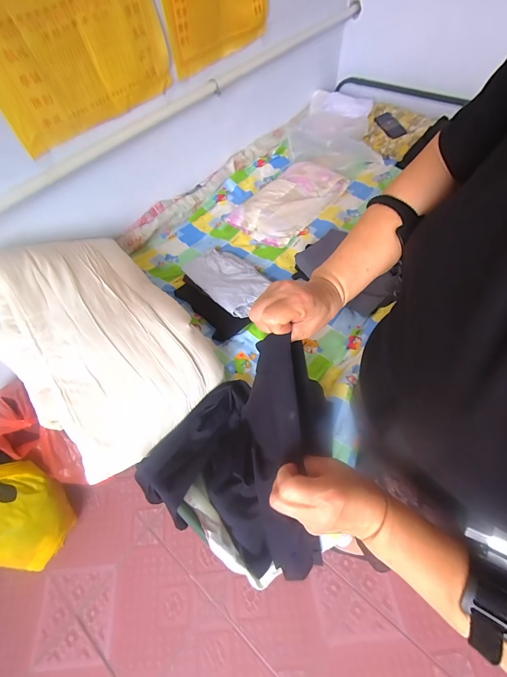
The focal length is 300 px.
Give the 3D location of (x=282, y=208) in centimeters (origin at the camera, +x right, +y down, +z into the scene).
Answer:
(10.8, -49.4, 115.3)

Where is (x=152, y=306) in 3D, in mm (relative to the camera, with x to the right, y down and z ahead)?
(-253, -80, 749)

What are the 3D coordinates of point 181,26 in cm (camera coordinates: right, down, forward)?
(-21.7, -93.3, 89.0)

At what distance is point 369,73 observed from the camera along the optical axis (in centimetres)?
174.6

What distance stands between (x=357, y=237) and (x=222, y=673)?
1182 mm

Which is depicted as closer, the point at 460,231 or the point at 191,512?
the point at 460,231

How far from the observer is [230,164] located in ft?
4.392

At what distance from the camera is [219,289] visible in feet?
2.999

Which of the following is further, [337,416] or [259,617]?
[259,617]

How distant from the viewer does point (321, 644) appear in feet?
2.945

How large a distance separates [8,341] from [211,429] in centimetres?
58.5

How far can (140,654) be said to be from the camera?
88.2 centimetres

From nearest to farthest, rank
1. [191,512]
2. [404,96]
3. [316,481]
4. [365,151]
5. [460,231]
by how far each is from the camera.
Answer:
[460,231]
[316,481]
[191,512]
[365,151]
[404,96]

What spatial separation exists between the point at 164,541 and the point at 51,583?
1.225 feet

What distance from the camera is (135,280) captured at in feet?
2.771

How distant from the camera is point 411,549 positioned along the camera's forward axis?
27.6 centimetres

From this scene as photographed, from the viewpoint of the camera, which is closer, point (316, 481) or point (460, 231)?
point (460, 231)

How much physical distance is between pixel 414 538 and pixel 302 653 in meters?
0.937

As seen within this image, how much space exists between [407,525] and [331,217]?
1117 mm

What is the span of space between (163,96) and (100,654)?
68.26 inches

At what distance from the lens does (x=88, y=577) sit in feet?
3.196

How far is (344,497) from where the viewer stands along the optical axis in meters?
0.281

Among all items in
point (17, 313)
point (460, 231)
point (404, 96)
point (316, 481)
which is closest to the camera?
point (460, 231)
